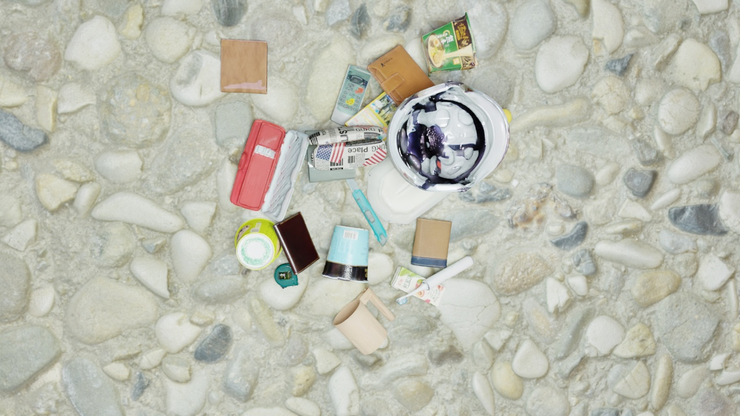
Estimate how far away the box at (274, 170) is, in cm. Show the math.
Edge pixels: (280, 126), (253, 210)
Physical size ≈ 19.7 cm
Size in pixels = sqrt((280 - 253)^2 + (210 - 126)^2) = 88 px
Focal length ≈ 530 px
Depth = focal length * physical size / size in pixels = 530 * 19.7 / 88 = 118.6 cm
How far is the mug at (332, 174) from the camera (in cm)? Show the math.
Edge pixels: (317, 130), (317, 182)
Physical size ≈ 11.6 cm
Size in pixels = 182 - 130 = 52 px
Depth = focal length * physical size / size in pixels = 530 * 11.6 / 52 = 118.2 cm
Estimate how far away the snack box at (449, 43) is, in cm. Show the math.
Edge pixels: (454, 19), (465, 69)
Physical size ≈ 11.3 cm
Size in pixels = sqrt((465 - 454)^2 + (69 - 19)^2) = 51 px
Depth = focal length * physical size / size in pixels = 530 * 11.3 / 51 = 117.4 cm
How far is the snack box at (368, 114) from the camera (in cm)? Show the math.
Edge pixels: (345, 126), (386, 93)
Physical size ≈ 11.5 cm
Size in pixels = sqrt((386 - 345)^2 + (126 - 93)^2) = 53 px
Depth = focal length * physical size / size in pixels = 530 * 11.5 / 53 = 115.0 cm
